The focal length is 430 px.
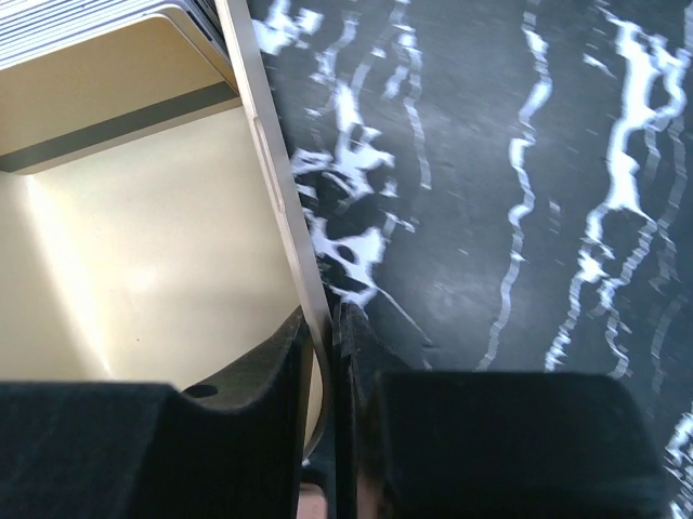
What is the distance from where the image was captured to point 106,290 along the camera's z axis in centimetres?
16.0

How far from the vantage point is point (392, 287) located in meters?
0.17

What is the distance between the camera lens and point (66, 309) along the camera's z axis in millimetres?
159

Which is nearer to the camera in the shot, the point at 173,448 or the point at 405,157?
the point at 173,448

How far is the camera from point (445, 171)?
15.4 centimetres

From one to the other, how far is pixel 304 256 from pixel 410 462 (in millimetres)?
106

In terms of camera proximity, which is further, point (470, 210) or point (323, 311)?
point (470, 210)

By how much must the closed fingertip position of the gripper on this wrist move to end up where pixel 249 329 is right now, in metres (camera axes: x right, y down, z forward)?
(-0.029, 0.008, 0.010)

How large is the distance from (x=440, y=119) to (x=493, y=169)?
0.086 feet

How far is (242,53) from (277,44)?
1.60 inches

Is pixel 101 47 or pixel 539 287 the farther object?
pixel 539 287

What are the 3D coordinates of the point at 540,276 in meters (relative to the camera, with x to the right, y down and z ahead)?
(0.074, 0.005, 0.163)

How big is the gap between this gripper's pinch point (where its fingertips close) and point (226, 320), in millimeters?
39

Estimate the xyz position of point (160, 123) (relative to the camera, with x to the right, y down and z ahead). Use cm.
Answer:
(-6.3, -4.7, 14.4)

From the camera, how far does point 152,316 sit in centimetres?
16.1

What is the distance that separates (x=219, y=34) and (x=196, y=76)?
1.5 centimetres

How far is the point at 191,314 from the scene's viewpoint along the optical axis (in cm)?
16.0

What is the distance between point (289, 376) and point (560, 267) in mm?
120

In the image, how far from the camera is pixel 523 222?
6.22 inches

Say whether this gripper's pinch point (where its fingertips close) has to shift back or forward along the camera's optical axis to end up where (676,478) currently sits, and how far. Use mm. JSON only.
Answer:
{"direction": "forward", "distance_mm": 34}

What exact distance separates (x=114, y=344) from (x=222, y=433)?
0.14 meters

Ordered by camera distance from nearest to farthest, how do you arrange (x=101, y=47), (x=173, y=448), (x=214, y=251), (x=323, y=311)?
(x=173, y=448) < (x=101, y=47) < (x=323, y=311) < (x=214, y=251)

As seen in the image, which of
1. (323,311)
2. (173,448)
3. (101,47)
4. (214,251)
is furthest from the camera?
(214,251)

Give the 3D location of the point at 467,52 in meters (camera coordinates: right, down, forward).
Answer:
(0.041, -0.072, 0.144)

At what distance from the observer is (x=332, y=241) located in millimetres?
161

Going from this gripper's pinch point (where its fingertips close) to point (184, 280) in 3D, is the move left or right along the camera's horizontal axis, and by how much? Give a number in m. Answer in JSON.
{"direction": "left", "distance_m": 0.052}

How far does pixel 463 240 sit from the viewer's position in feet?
0.53
